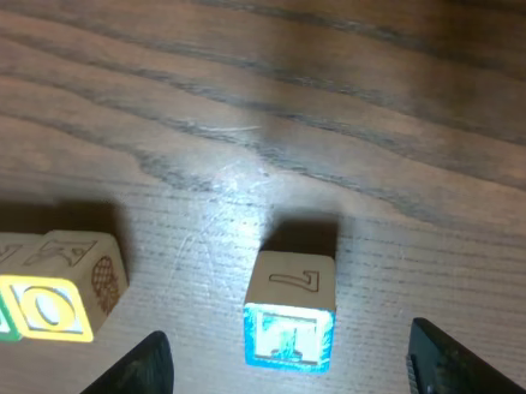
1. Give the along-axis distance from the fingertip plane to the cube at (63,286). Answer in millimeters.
The approach depth from the fingertips to the cube at (63,286) is about 38 mm.
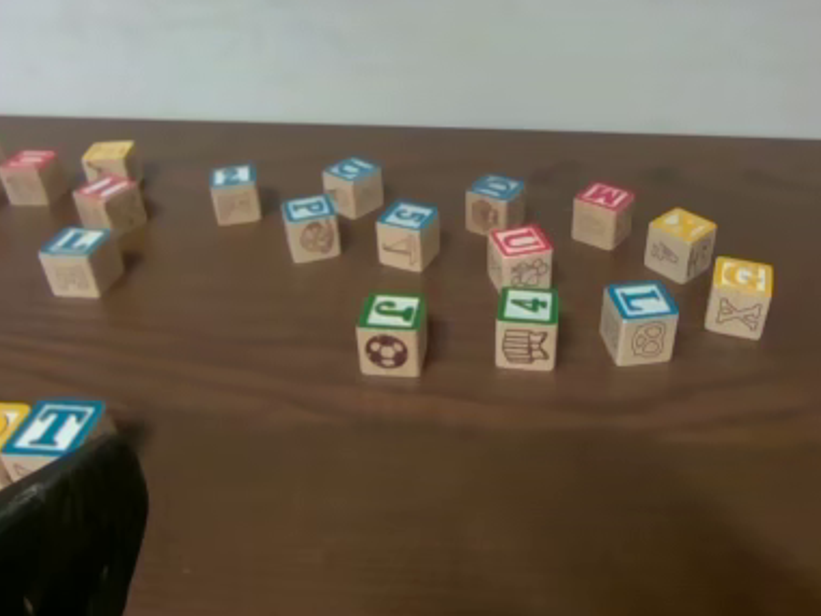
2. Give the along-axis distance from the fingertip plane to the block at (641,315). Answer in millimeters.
The approach depth from the fingertips to the block at (641,315) is about 228 mm.
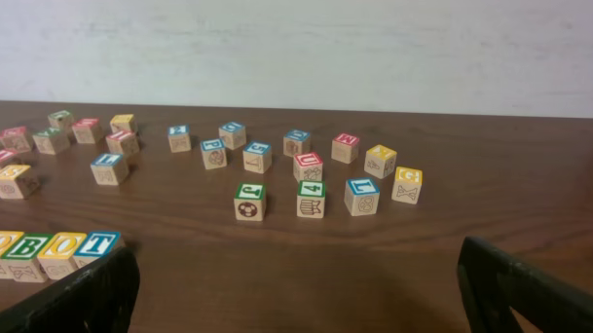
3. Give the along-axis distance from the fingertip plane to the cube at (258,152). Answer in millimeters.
The approach depth from the fingertips to the cube at (258,152) is about 313 mm.
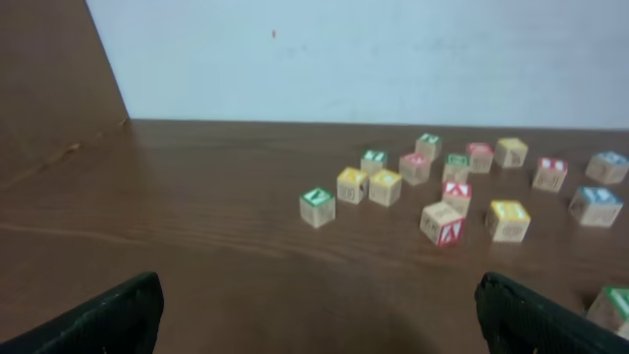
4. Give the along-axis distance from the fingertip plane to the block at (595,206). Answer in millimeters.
The approach depth from the fingertips to the block at (595,206) is about 215 mm.
